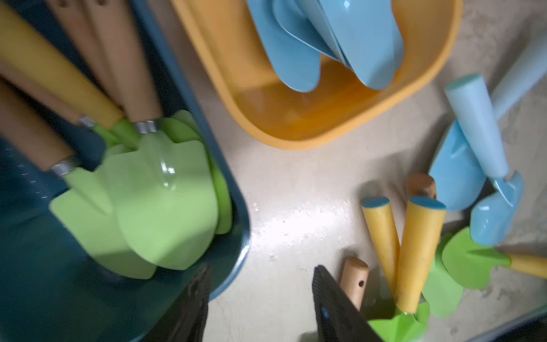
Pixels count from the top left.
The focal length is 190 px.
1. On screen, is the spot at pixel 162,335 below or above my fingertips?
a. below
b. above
a.
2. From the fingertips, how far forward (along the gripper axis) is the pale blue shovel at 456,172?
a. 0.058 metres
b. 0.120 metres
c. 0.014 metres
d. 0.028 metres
b.
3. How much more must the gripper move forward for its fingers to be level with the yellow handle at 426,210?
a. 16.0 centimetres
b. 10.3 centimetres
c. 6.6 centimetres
c.
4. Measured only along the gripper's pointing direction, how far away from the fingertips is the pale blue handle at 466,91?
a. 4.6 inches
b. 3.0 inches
a.
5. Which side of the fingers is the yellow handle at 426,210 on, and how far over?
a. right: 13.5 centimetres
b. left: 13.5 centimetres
a.
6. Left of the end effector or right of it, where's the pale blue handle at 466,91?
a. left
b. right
b.
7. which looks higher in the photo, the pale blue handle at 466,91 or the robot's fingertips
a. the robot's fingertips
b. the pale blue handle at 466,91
b.
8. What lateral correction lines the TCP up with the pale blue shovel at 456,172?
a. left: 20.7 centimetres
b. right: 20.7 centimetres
b.
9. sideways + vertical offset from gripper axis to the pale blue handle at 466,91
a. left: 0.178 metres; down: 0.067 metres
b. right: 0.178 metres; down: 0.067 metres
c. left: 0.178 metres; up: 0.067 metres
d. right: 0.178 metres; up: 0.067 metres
d.
